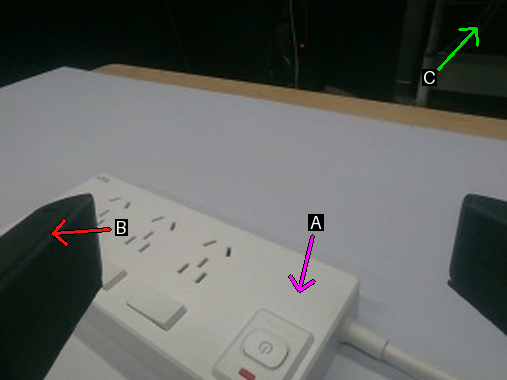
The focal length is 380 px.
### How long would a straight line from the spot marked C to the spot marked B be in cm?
Straight-line distance, the spot marked C to the spot marked B: 207.3 cm.

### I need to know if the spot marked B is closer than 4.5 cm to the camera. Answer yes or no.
no

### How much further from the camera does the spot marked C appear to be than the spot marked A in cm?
Relative to the spot marked A, the spot marked C is further back by 152.1 cm.

